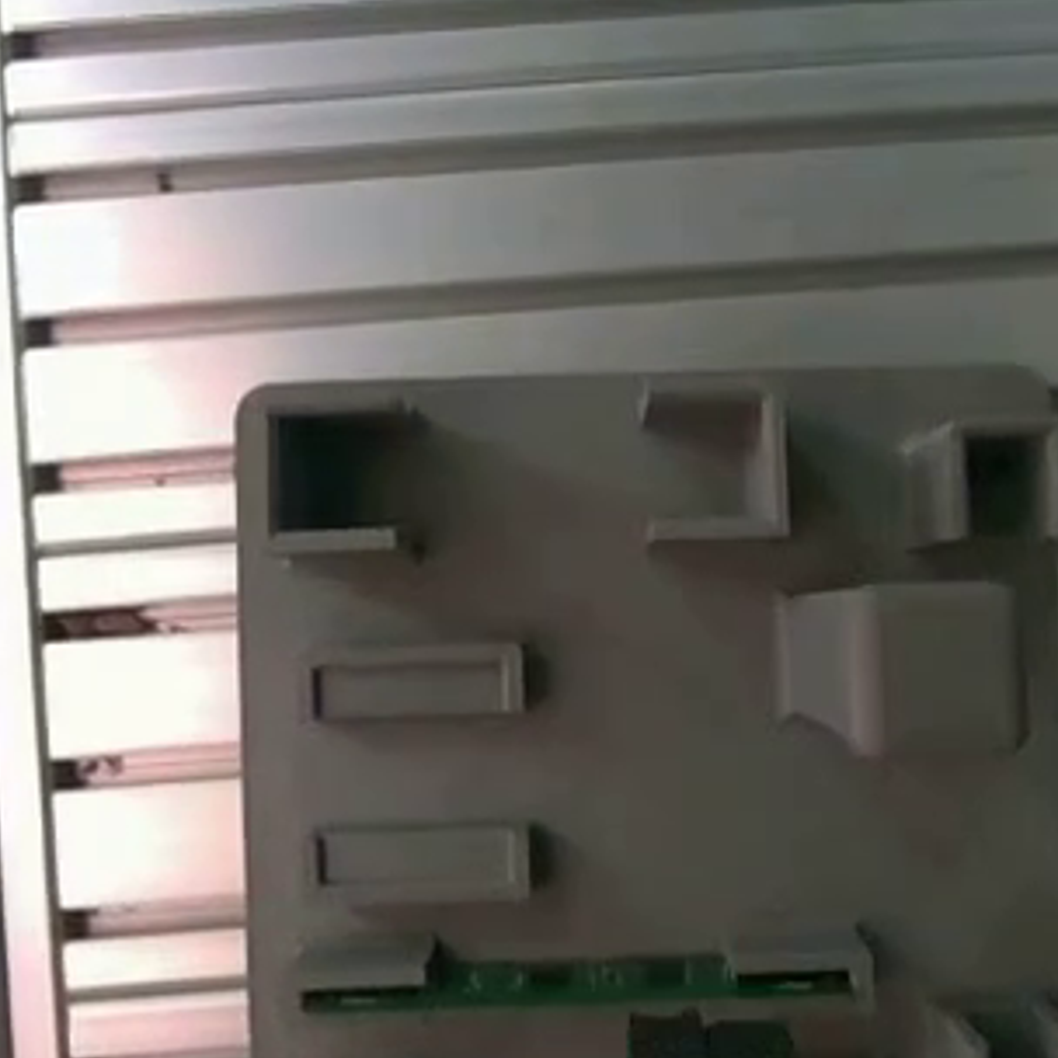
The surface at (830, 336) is 0.0 cm above the tabletop.
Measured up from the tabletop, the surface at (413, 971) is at 2.9 cm.
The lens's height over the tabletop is 37.2 cm.
